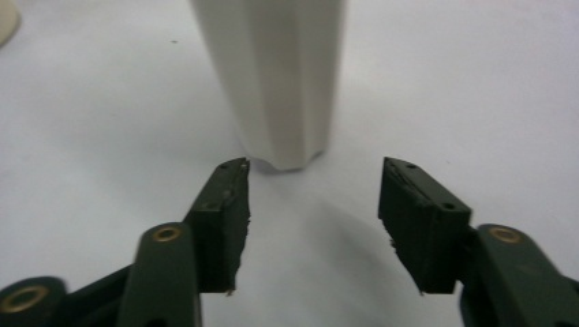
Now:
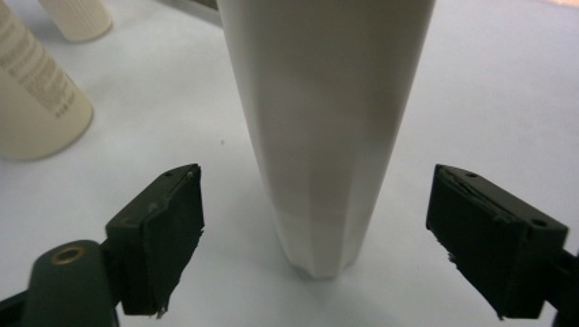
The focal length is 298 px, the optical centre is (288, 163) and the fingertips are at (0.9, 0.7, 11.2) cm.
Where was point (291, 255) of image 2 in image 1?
[252, 151]
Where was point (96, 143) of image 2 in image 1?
[25, 50]
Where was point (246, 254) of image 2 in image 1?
[200, 152]
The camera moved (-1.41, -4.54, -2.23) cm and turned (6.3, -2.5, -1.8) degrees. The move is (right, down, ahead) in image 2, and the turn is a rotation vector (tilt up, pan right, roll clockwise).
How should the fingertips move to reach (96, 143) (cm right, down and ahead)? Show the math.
Match in image 1: (25, 50)
Lens distortion: small
With the camera's turn undone = (25, 50) rotated by (-6.3, 2.5, 1.8) degrees = (59, 82)
Disparity in y = 82 - 143 = -61 px
Pixels from centre = 82 - 163 = -81 px
Depth = (focal length * move down - pixels from centre * move ahead) / disparity = (298 * (-4.54) - (-81) * (-2.23)) / (-61) = (-1352.92 - 180.63) / (-61) = -1533.55 / (-61) = 25.1 cm
Right of the camera ≈ -16.4 cm
Down from the camera ≈ -1.6 cm
From the fingertips = (right, down, depth) - fingertips = (-16.4, -1.6, 25.1) - (0.9, 0.7, 11.2) = (-17.3, -2.3, 13.9) cm
Between the fingers? no
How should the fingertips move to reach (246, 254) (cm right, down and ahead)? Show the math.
Match in image 1: (200, 152)
Lens distortion: small
With the camera's turn undone = (200, 152) rotated by (-6.3, 2.5, 1.8) degrees = (214, 182)
Disparity in y = 182 - 254 = -72 px
Pixels from centre = 182 - 163 = 19 px
Depth = (focal length * move down - pixels from centre * move ahead) / disparity = (298 * (-4.54) - 19 * (-2.23)) / (-72) = (-1352.92 - (-42.37)) / (-72) = -1310.55 / (-72) = 18.2 cm
Right of the camera = (x - centre x) * depth / focal length = (246 - 288) * 18.2 / 298 = -2.6 cm
Down from the camera = (y - centre y) * depth / focal length = (254 - 163) * 18.2 / 298 = 5.6 cm
From the fingertips = (right, down, depth) - fingertips = (-2.6, 5.6, 18.2) - (0.9, 0.7, 11.2) = (-3.5, 4.9, 7.0) cm
Between the fingers? no
